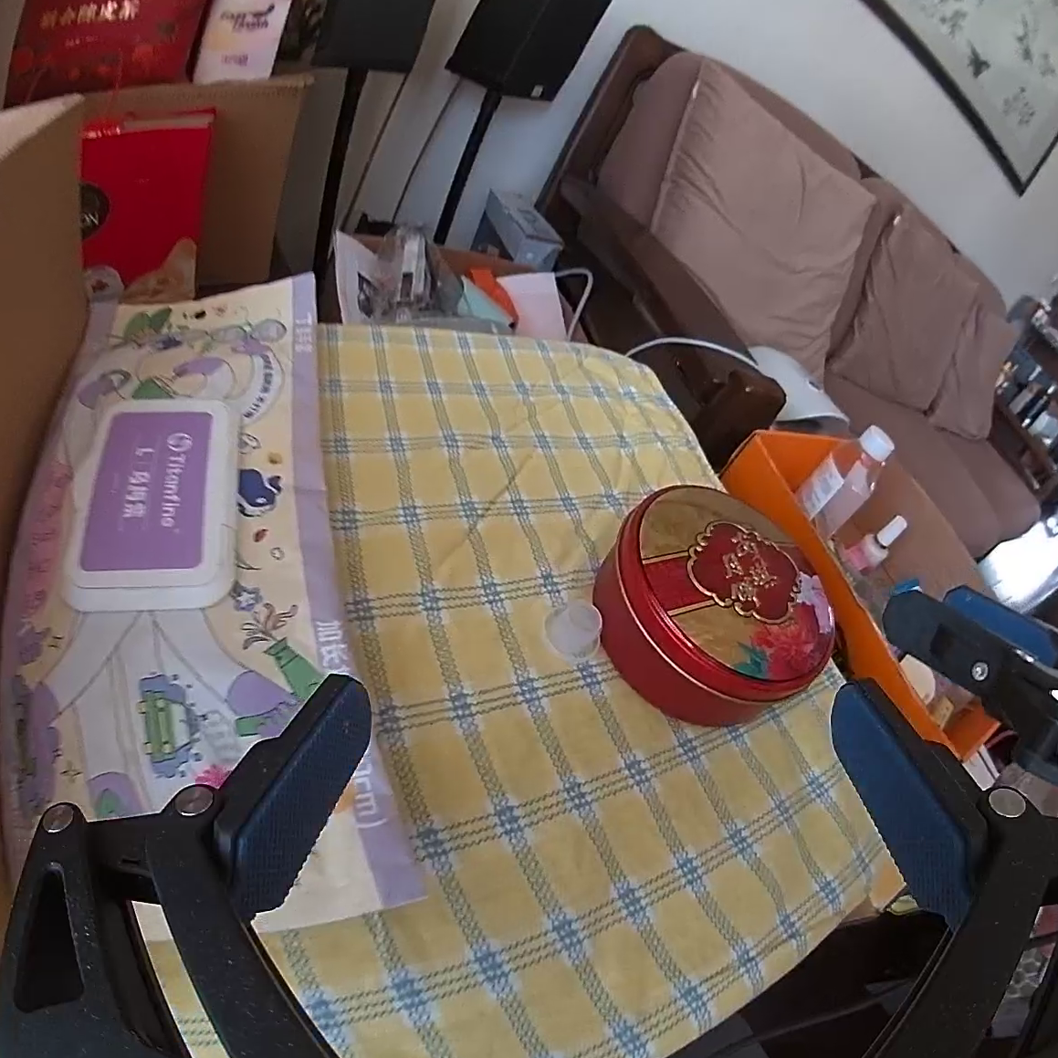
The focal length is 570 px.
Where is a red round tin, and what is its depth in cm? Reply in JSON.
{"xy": [718, 618], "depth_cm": 21.6}
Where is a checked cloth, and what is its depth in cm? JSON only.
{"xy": [622, 869], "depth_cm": 17.8}
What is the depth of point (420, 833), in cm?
15.9
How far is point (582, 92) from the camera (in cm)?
83.1
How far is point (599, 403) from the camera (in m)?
0.364
